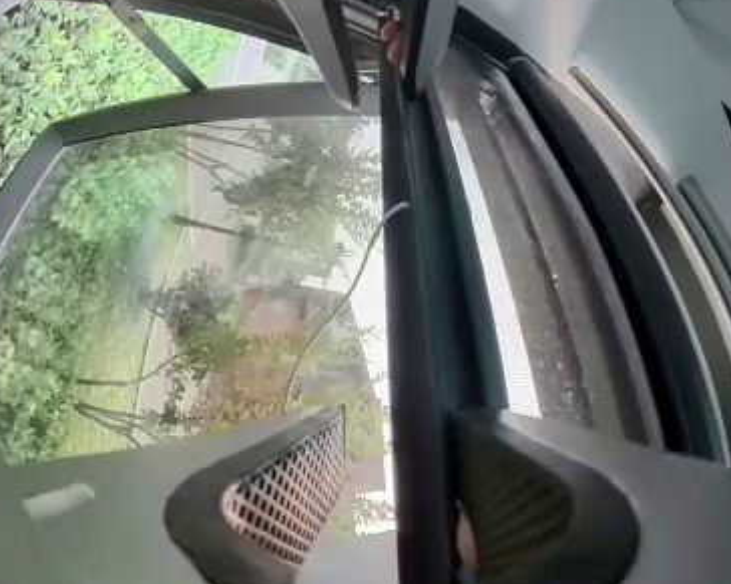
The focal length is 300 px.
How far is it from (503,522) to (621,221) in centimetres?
25.6

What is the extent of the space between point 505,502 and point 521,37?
52.9 cm

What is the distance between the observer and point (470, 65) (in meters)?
0.34

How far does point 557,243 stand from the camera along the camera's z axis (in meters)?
0.23

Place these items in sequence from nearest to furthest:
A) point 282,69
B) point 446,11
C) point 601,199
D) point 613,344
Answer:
point 446,11 < point 613,344 < point 601,199 < point 282,69

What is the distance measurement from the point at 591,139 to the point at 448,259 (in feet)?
0.94

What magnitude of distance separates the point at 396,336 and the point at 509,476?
0.06 meters

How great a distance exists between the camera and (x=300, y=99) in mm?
395

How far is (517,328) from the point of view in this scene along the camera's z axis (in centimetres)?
25.6

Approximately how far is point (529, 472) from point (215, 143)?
493 millimetres

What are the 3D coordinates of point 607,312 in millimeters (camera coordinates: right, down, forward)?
(173, 18, 182)

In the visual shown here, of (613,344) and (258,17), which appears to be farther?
(258,17)

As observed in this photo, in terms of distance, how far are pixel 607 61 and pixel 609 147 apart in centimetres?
22.5

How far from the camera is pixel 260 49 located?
34.9cm

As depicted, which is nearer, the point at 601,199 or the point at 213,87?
the point at 601,199

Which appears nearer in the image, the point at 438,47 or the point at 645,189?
the point at 438,47

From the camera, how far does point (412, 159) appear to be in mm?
147

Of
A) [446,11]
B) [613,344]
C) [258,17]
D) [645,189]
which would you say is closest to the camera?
[446,11]

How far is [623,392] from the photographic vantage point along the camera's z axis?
0.16 m

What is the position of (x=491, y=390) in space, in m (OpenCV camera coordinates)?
(0.049, 0.040, 0.112)

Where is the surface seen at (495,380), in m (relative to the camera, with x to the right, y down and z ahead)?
(0.051, 0.036, 0.114)

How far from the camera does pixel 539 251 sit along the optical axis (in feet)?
0.81

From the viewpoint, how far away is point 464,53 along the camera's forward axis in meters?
0.33
